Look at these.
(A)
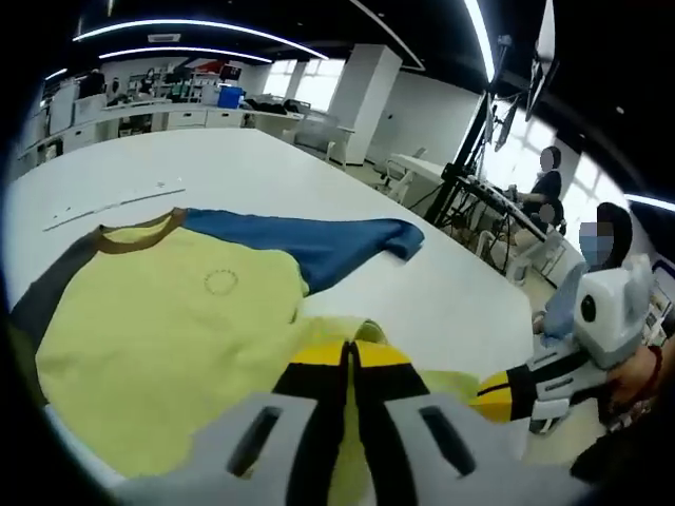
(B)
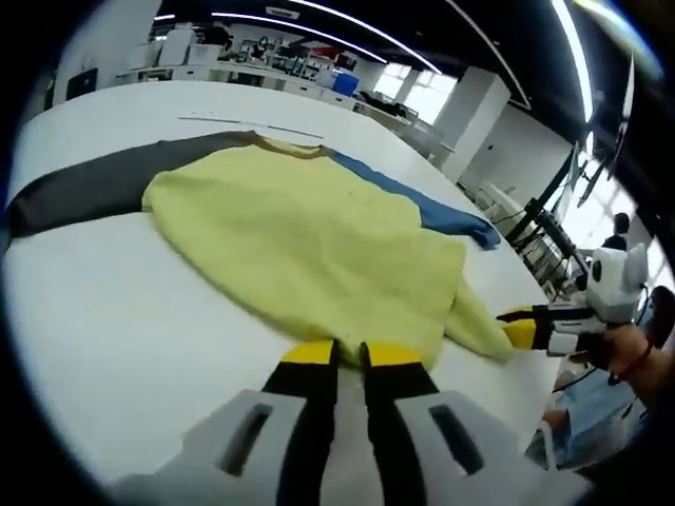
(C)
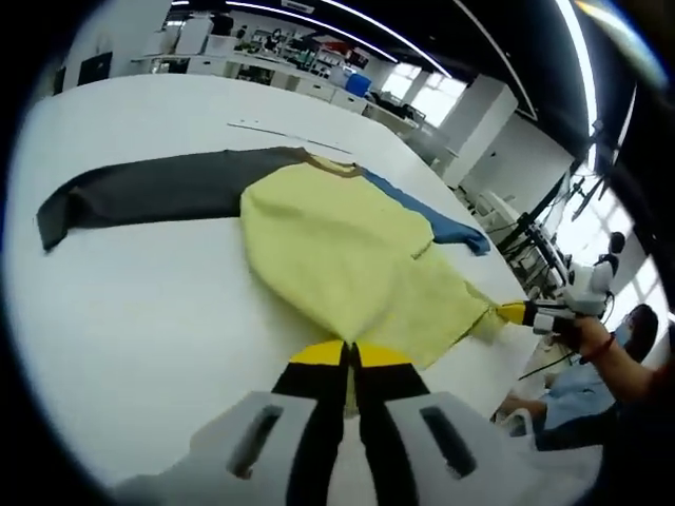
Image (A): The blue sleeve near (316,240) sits 28.2 cm from the camera.
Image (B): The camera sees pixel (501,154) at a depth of 370.1 cm.
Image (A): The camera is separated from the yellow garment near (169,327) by 11.9 cm.
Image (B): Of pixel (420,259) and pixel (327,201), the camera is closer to pixel (420,259).
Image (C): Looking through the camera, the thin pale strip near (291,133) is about 43.2 cm away.
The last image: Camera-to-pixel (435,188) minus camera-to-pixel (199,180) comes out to 43.4 cm.
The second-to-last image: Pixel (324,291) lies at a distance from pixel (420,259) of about 8.5 cm.
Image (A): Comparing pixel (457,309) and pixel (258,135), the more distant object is pixel (258,135).
